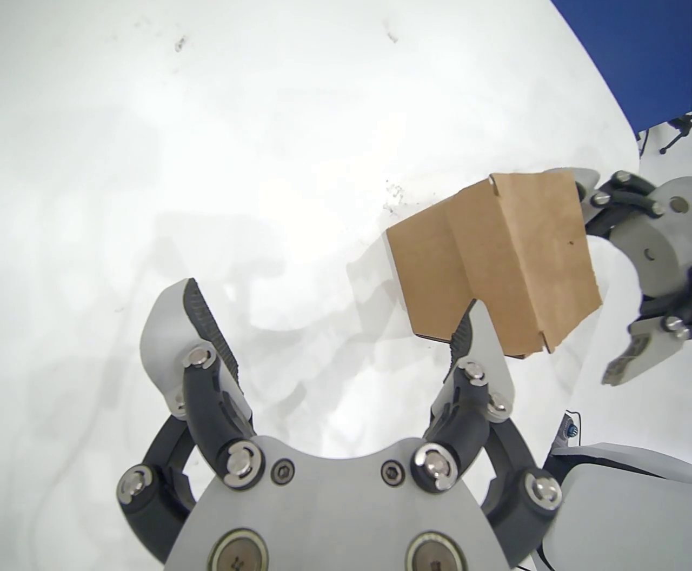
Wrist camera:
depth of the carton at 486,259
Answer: 120 millimeters
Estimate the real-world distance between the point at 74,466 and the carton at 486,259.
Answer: 227 millimeters
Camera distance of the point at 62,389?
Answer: 117 millimeters
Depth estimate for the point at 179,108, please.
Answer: 142 millimeters
